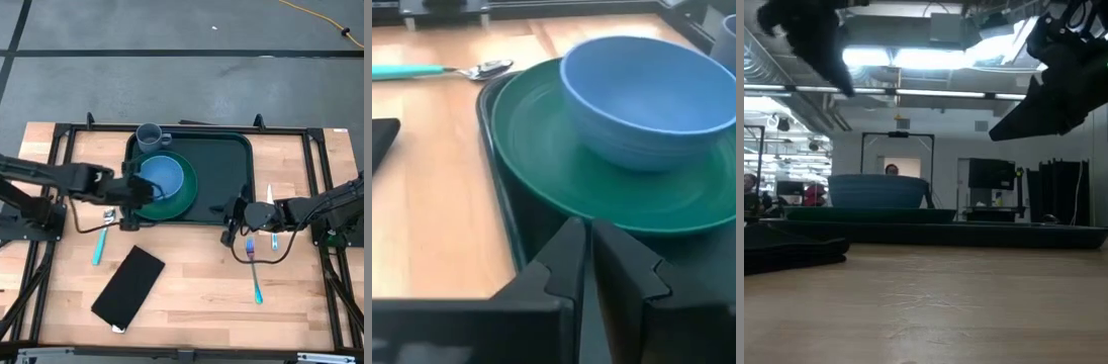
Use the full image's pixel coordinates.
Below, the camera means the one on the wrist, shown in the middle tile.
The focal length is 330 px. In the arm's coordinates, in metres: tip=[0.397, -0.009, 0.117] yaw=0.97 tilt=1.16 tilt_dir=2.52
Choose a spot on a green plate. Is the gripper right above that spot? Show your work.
Green plate: pixel (642, 187)
Going straight down, the gripper lands at: (567, 360)
Gap right in the image ≈ 0.068 m
Gap up in the image ≈ 0.138 m
Image right, in the arm's axes = (cos(yaw), sin(yaw)) = (cos(0.97), sin(0.97)) = (0.565, 0.825)
Image up, in the arm's axes = (-sin(yaw), cos(yaw)) = (-0.825, 0.565)
Move = gap right × image right + gap up × image up = 0.068 × (0.565, 0.825) + 0.138 × (-0.825, 0.565) = (-0.075, 0.134) m
New position = tip + move = (0.397, -0.009) + (-0.075, 0.134) = (0.322, 0.125) m
Length of the move = √((-0.075)² + 0.134²) = 0.154 m
Lined up (within 0.02 m)? 0.154 ≥ 0.02, so no
